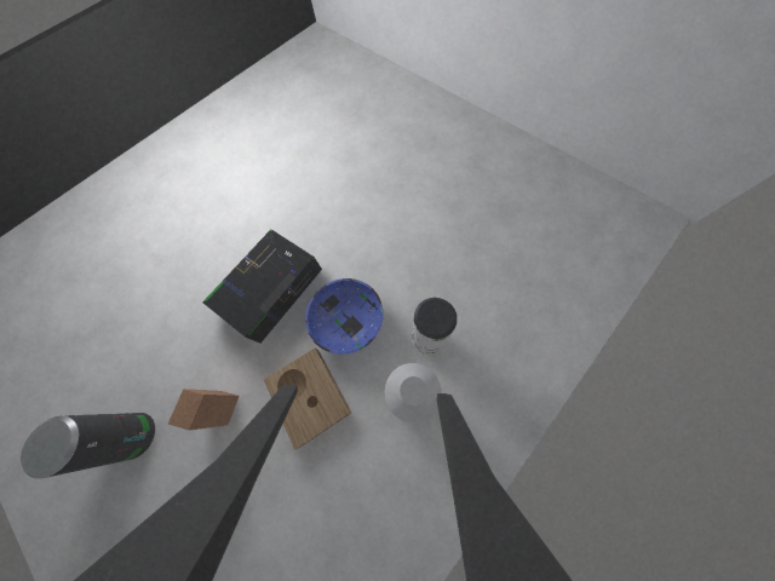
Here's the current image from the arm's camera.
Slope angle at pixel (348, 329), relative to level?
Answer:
~2 deg
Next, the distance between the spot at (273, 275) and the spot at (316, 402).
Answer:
~0.216 m
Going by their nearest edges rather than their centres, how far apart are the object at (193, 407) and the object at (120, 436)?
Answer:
~0.083 m
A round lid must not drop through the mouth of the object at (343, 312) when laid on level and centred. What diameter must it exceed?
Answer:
~0.118 m
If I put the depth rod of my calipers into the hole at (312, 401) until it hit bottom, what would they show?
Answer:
~0.014 m
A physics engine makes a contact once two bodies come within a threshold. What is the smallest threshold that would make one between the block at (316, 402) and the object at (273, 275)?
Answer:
~0.063 m
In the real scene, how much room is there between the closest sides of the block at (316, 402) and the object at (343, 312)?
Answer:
~0.011 m
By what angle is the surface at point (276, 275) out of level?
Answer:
~0 deg
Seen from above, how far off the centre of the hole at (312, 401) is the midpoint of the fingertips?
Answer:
~0.122 m
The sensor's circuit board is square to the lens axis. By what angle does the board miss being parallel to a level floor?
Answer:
~21 deg
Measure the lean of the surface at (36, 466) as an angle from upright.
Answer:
~90 deg
